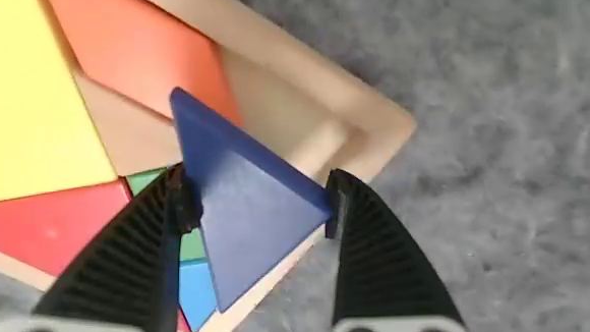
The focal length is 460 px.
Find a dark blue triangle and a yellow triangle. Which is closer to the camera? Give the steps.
Dark blue triangle: pixel (262, 206), depth ≈ 11.3 cm
Yellow triangle: pixel (18, 137), depth ≈ 13.3 cm
Depths: 11.3 < 13.3
Answer: dark blue triangle
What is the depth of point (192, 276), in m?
0.156
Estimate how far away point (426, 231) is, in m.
0.154
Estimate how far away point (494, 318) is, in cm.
17.0
